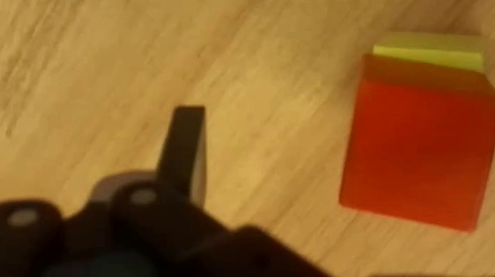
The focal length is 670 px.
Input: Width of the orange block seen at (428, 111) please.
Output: 3.2 centimeters
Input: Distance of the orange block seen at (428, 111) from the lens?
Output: 15.6 centimeters
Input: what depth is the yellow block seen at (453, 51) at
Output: 17.7 centimeters
